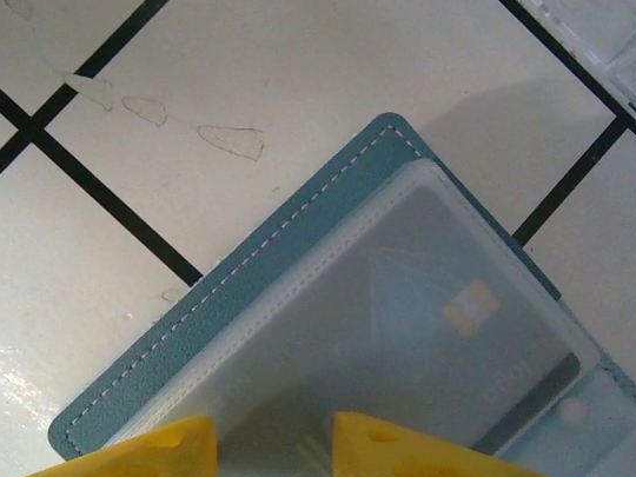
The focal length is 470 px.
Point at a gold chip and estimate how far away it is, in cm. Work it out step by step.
Pixel: (469, 305)
Edges: (452, 327), (490, 289)
Apparent span = sqrt((490 - 452)^2 + (327 - 289)^2) = 54 px
Actual span ≈ 1.2 cm
Distance = focal length * actual span / apparent span = 470 * 1.2 / 54 = 10.4 cm
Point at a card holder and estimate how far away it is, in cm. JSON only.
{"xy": [239, 276], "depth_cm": 10.0}
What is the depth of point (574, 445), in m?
0.101
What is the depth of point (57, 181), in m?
0.103
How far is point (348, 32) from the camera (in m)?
0.108
